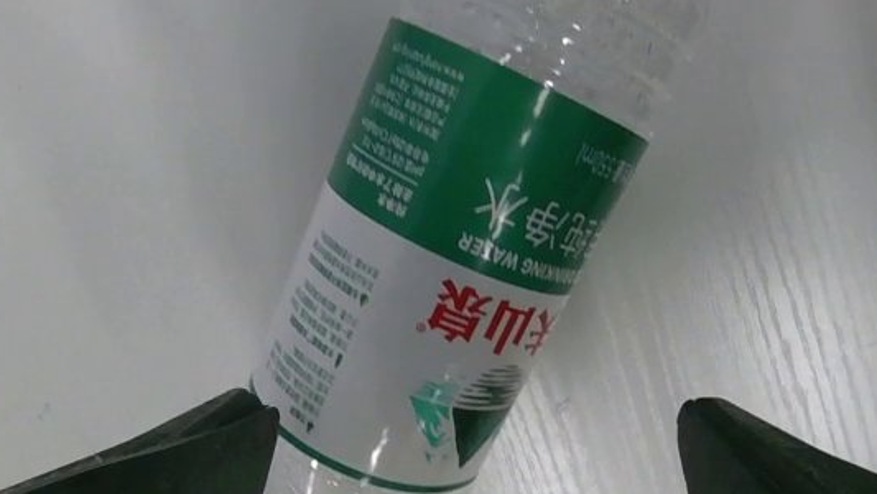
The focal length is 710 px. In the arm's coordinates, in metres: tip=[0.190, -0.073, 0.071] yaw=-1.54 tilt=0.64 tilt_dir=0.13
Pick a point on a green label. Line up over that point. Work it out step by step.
Green label: pixel (484, 165)
Going straight down, the gripper lands at: (477, 402)
Error right in the image ≈ 0.002 m
Error up in the image ≈ 0.051 m
Image right, in the arm's axes = (cos(yaw), sin(yaw)) = (cos(-1.54), sin(-1.54)) = (0.031, -1.000)
Image up, in the arm's axes = (-sin(yaw), cos(yaw)) = (1.000, 0.031)
Move = error right × image right + error up × image up = 0.002 × (0.031, -1.000) + 0.051 × (1.000, 0.031) = (0.051, 0.000) m
Target = tip + move = (0.190, -0.073) + (0.051, 0.000) = (0.241, -0.073) m
Length of the move = √(0.051² + 0.000²) = 0.051 m
Lined up already (within 0.02 m)? 0.051 ≥ 0.02, so no
